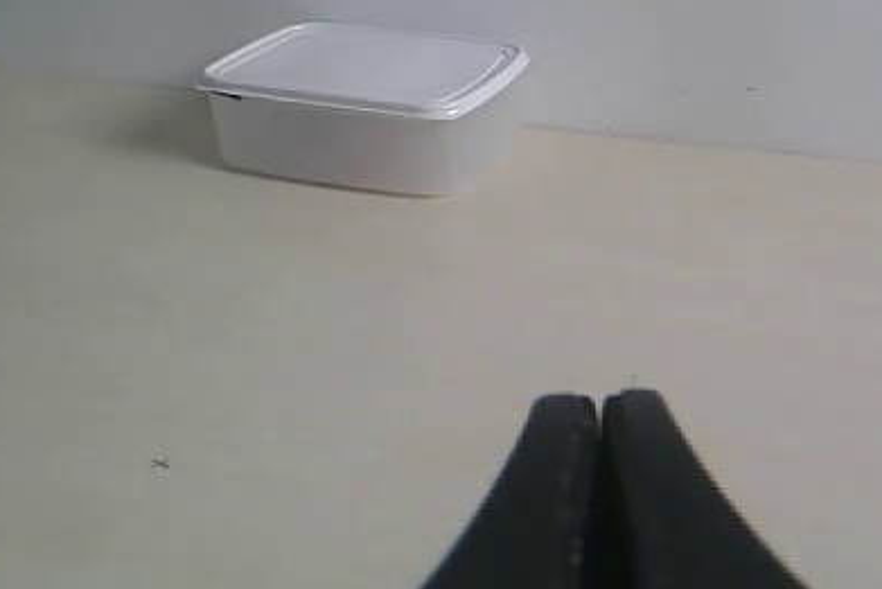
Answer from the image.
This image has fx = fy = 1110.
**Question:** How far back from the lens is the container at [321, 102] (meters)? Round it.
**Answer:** 0.67 meters

